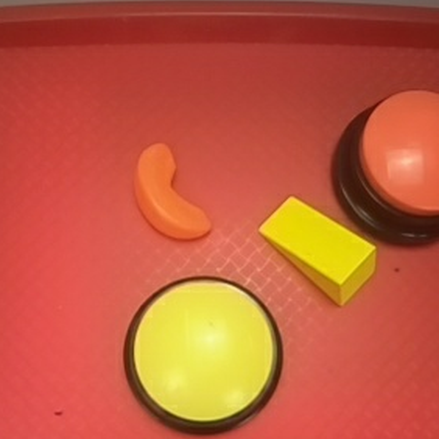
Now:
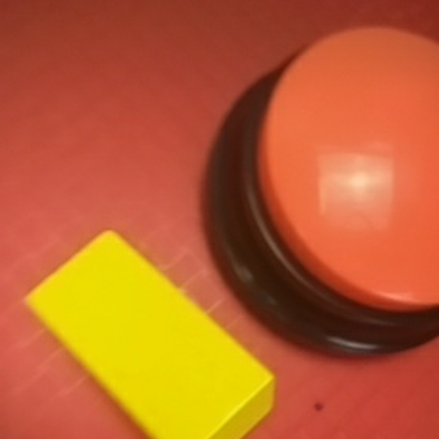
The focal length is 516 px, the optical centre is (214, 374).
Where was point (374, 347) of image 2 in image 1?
[422, 236]
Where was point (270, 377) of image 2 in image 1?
[374, 247]
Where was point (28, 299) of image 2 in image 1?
[259, 229]
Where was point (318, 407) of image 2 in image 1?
[396, 270]
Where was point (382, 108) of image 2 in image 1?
[413, 128]
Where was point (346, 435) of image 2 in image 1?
[412, 282]
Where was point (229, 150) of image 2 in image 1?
[346, 153]
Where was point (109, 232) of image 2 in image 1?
[292, 197]
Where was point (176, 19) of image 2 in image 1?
[310, 92]
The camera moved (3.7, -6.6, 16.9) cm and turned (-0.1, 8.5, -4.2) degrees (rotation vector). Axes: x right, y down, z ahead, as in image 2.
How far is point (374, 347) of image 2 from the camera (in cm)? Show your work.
Same point in image 1: (422, 236)
Lens distortion: small
With the camera's turn undone = (422, 236) rotated by (0.1, -8.5, 4.2) degrees = (347, 254)
Shift in y = 254 − 347 = -93 px
Pixels from centre = 254 − 374 = -120 px
Depth = (focal length × move down − pixels from centre × move ahead) ÷ shift = (516 × (-6.6) − (-120) × 16.9) ÷ (-93) = (-3405.6 − (-2028)) ÷ (-93) = -1377.6 ÷ (-93) = 14.8 cm
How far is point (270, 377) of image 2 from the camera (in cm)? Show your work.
Same point in image 1: (374, 247)
Lens distortion: small
With the camera's turn undone = (374, 247) rotated by (0.1, -8.5, 4.2) degrees = (302, 259)
Shift in y = 259 − 377 = -118 px
Pixels from centre = 259 − 374 = -115 px
Depth = (focal length × move down − pixels from centre × move ahead) ÷ shift = (516 × (-6.6) − (-115) × 16.9) ÷ (-118) = (-3405.6 − (-1943.5)) ÷ (-118) = -1462.1 ÷ (-118) = 12.4 cm
